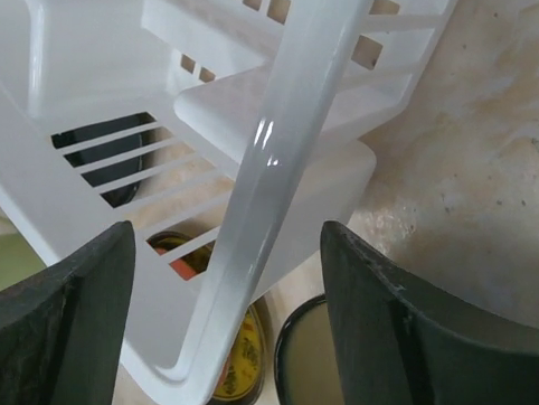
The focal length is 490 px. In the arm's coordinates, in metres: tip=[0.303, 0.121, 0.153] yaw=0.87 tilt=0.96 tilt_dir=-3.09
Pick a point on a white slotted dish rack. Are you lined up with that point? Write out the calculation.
White slotted dish rack: at (232, 15)
Going straight down, the gripper lands at: (418, 161)
Error right in the picture ~ -0.117 m
Error up in the picture ~ 0.075 m
Picture right, in the arm's axes = (cos(yaw), sin(yaw)) = (cos(0.87), sin(0.87)) = (0.645, 0.764)
Picture up, in the arm's axes = (-sin(yaw), cos(yaw)) = (-0.764, 0.645)
Move = error right * picture right + error up * picture up = -0.117 * (0.645, 0.764) + 0.075 * (-0.764, 0.645) = (-0.133, -0.041) m
Goal = tip + move = (0.303, 0.121) + (-0.133, -0.041) = (0.170, 0.080) m
Distance to move = sqrt((-0.133)**2 + (-0.041)**2) = 0.139 m
Lined up (within 0.02 m)? 0.139 >= 0.02, so no
